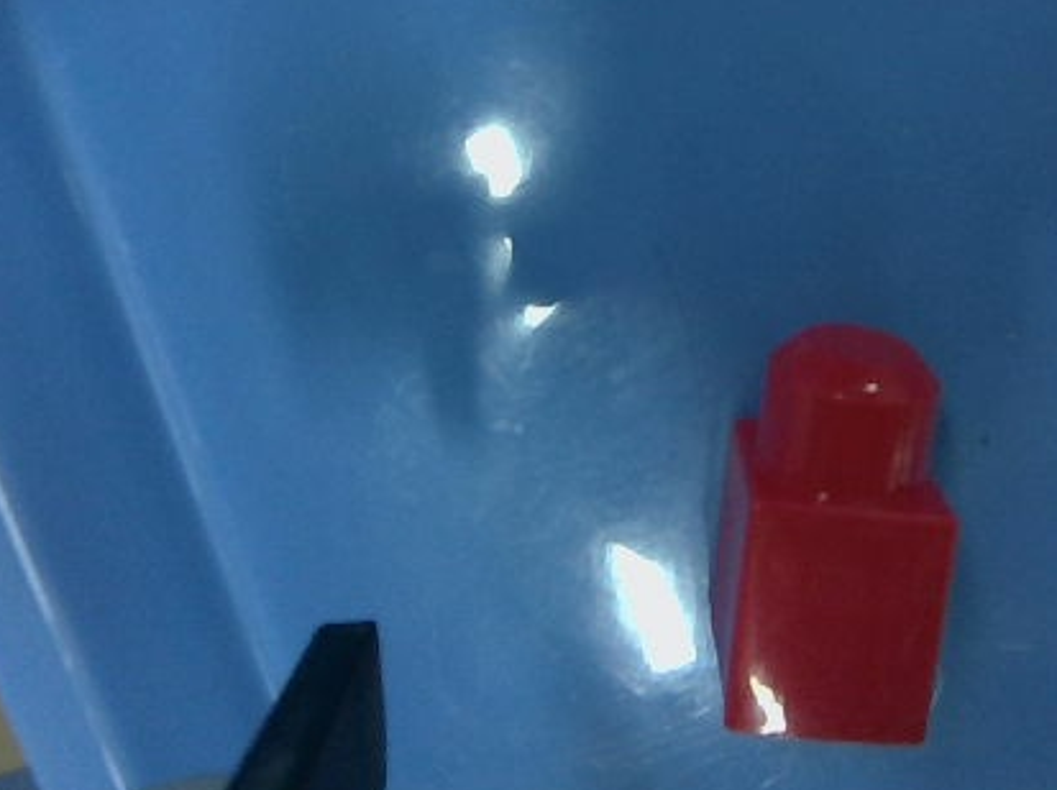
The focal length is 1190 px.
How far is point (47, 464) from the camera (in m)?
0.177
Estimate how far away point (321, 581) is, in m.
0.205
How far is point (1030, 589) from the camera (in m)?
0.210
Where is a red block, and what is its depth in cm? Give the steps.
Location: (838, 527)
Opposite edges: (812, 737), (864, 332)
Size in the image = sqrt((864 - 812)^2 + (737 - 332)^2) = 408 px
Physical size: about 6.2 cm
Distance from the camera = focal length * physical size / size in the image = 1190 * 6.2 / 408 = 18.1 cm
